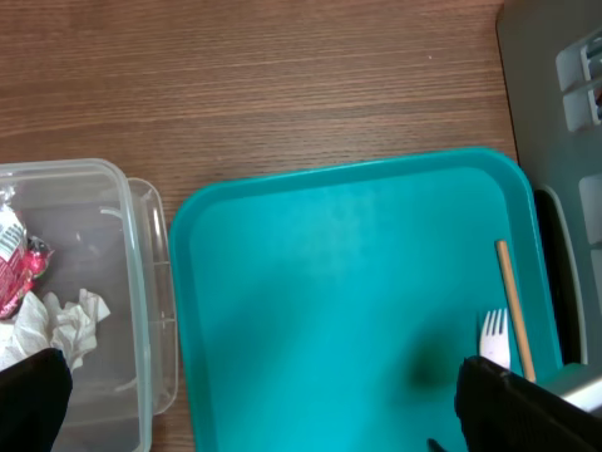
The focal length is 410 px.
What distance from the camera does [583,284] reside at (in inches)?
12.87

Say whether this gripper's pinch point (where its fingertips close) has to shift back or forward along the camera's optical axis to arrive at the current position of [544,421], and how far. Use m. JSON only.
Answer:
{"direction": "back", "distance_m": 0.024}

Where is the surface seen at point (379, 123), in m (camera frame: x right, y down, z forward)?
(0.067, -0.089, 0.361)

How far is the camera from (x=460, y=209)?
1.188 ft

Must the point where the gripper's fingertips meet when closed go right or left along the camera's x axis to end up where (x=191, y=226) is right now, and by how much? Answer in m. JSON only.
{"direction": "left", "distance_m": 0.081}

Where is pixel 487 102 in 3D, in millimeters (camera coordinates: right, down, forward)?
(164, -109, 375)

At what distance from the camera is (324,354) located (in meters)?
0.340

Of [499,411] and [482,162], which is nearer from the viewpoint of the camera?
[499,411]

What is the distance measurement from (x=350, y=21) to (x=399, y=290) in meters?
0.237

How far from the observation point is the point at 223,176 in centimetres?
34.1

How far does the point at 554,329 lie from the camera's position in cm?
35.2

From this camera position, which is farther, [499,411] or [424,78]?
[424,78]

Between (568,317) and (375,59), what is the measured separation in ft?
0.873

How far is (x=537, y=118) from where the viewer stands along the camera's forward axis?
0.348m

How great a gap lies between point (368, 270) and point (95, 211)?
23.0 cm

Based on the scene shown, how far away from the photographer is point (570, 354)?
1.146 feet

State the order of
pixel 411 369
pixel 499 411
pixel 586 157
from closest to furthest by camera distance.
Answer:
pixel 499 411 < pixel 586 157 < pixel 411 369

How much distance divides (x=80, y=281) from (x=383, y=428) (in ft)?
0.907

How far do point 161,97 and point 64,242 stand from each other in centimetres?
14.6

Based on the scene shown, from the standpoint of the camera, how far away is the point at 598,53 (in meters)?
0.293

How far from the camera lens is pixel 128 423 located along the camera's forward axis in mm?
311

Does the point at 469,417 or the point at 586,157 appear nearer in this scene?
the point at 469,417

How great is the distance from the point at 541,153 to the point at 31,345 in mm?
415

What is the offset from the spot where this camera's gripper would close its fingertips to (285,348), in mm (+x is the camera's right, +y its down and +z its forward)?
(-4, 67, 242)

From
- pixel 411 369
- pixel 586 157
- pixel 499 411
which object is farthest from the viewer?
pixel 411 369

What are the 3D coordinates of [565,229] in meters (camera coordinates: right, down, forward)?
(0.206, 0.003, 0.337)

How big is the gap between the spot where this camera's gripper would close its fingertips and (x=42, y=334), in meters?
0.245
